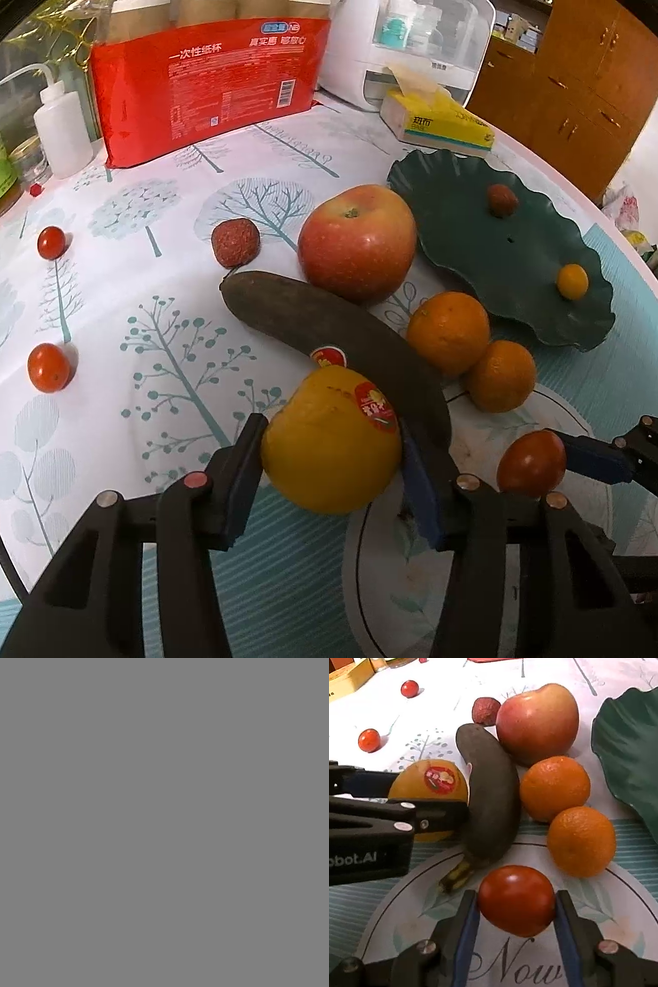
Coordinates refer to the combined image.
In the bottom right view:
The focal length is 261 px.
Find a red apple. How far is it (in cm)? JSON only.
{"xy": [537, 722], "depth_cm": 17.1}
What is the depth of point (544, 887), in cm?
10.6
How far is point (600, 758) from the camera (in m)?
0.170
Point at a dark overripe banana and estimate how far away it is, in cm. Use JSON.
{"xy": [490, 800], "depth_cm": 16.0}
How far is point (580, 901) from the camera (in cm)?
14.7
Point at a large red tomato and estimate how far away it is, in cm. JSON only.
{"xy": [516, 901], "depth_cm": 10.2}
